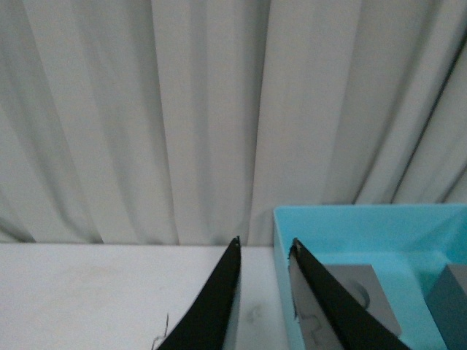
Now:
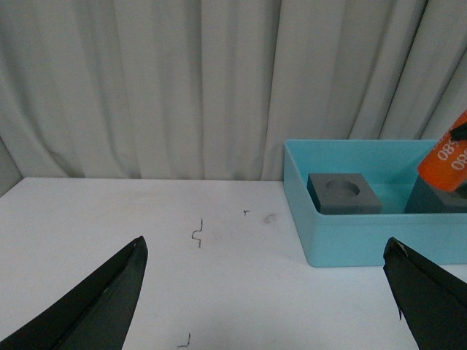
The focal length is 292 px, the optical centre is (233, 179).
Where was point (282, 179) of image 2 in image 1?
[272, 246]
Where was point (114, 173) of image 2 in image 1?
[69, 238]
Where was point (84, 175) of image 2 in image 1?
[34, 239]
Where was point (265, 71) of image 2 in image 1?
[246, 129]
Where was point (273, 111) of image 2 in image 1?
[259, 177]
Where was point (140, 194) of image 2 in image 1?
[97, 270]
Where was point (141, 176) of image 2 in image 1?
[102, 241]
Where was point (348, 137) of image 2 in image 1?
[354, 201]
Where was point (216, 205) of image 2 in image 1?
[188, 289]
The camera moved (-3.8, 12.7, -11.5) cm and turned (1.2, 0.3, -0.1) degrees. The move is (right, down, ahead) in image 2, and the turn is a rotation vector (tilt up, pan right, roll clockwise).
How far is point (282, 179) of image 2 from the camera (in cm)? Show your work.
Match in image 1: (272, 246)
Lens distortion: small
Without the rotation = (272, 246) rotated by (-1.2, -0.3, 0.1) degrees = (271, 252)
Parallax in y = 252 - 179 = 73 px
Pixels from centre = 252 - 179 = 73 px
Depth = (focal length · move down - pixels from centre · move ahead) / parallax = (292 · 12.7 - 73 · (-11.5)) / 73 = (3708.4 - (-839.5)) / 73 = 4547.9 / 73 = 62.3 cm
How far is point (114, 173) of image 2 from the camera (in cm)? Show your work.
Match in image 1: (69, 238)
Lens distortion: small
Without the rotation = (69, 238) rotated by (-1.2, -0.3, 0.1) degrees = (66, 244)
Parallax in y = 244 - 173 = 71 px
Pixels from centre = 244 - 179 = 65 px
Depth = (focal length · move down - pixels from centre · move ahead) / parallax = (292 · 12.7 - 65 · (-11.5)) / 71 = (3708.4 - (-747.5)) / 71 = 4455.9 / 71 = 62.8 cm
